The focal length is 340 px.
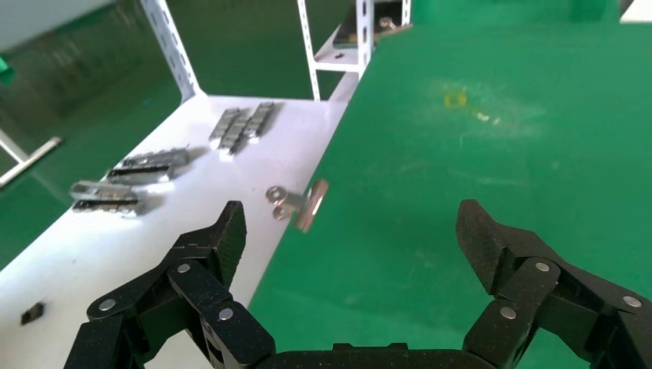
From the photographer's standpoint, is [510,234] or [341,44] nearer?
[510,234]

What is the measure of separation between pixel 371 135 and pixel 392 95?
10.5 centimetres

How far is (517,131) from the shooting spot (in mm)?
433

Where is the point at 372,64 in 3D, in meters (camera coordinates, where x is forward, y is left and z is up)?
(0.593, -0.081, 0.220)

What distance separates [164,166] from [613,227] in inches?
25.87

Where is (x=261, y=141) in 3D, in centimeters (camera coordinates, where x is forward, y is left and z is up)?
(67.1, 13.0, 9.5)

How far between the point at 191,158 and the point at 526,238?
63.3cm

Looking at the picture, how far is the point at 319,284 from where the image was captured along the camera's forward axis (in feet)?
1.034

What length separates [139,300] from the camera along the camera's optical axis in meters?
0.095

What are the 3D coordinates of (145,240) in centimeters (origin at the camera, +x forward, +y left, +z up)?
(52.2, 28.4, -8.1)

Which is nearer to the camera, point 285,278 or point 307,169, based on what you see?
point 285,278

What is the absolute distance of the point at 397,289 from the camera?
303 millimetres

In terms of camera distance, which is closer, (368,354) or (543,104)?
(368,354)

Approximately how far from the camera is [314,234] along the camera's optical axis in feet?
1.167

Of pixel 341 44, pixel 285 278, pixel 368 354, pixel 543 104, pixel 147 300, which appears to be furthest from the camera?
pixel 341 44

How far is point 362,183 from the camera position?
0.399m

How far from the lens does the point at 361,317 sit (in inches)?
11.41

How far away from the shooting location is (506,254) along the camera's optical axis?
0.118 meters

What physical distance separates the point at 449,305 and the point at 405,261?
5.5cm

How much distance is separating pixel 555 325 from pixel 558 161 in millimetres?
359

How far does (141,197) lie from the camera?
0.590 m

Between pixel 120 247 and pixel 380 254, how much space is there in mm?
421

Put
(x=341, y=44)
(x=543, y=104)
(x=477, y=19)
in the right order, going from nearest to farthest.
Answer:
(x=543, y=104)
(x=477, y=19)
(x=341, y=44)
